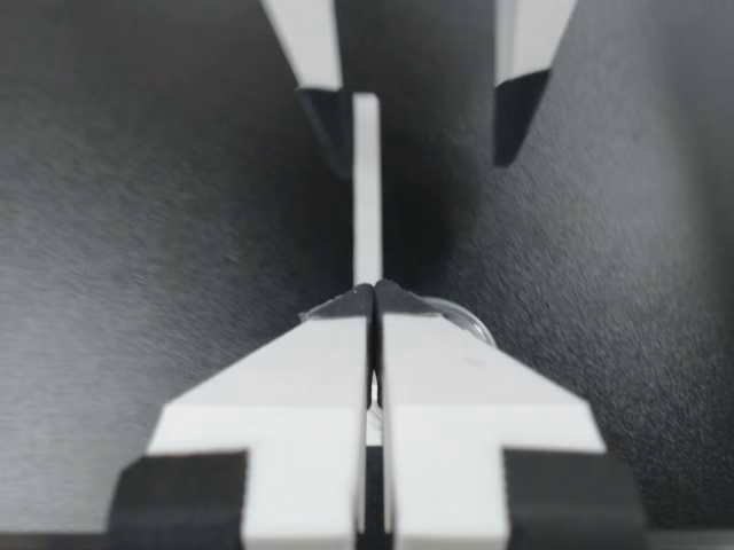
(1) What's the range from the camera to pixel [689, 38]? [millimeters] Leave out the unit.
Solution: 312
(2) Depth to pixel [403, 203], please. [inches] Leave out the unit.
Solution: 11
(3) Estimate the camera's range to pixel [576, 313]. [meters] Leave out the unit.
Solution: 0.26
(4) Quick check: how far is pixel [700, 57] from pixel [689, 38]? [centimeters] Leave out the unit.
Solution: 1
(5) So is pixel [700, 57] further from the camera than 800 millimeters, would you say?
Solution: Nope.
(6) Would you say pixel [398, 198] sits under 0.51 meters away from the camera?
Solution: Yep.
